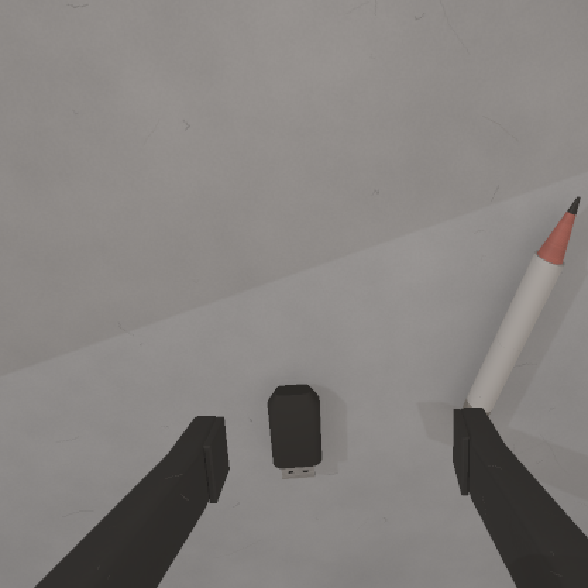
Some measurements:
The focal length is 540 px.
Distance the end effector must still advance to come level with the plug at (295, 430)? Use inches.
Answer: 2.1
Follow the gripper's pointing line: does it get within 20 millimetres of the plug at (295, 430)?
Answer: Nope
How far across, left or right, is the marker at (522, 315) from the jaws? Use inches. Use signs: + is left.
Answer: -2.6
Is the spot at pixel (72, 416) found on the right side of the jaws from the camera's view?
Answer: Nope
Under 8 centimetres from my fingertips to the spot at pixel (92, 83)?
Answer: Nope
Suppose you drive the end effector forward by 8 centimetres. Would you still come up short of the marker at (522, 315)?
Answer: Nope
